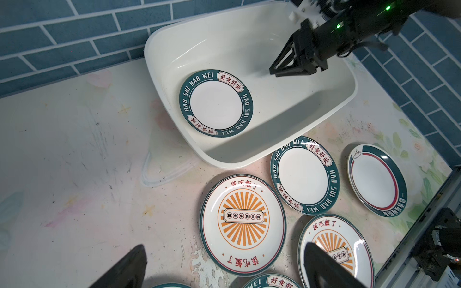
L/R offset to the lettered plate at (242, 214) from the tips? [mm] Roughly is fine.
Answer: Measured left/right from the fingertips, the lettered plate at (242, 214) sits 35 millimeters to the right.
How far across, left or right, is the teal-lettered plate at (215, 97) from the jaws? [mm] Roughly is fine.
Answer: The horizontal offset in the image from the tool tip to the teal-lettered plate at (215, 97) is 25 millimeters to the left.
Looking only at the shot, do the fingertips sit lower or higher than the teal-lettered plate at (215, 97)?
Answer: The fingertips are lower in the shot.
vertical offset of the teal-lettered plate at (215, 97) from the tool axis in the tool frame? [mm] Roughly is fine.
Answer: In the eye-in-hand camera, the up/down gap between the gripper's aim and the teal-lettered plate at (215, 97) is 22 millimeters up.
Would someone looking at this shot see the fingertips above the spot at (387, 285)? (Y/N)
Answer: Y.
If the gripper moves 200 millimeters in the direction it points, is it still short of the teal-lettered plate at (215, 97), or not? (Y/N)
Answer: Y
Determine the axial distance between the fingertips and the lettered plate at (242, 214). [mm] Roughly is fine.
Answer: The axial distance from the jaws to the lettered plate at (242, 214) is 187 millimeters.
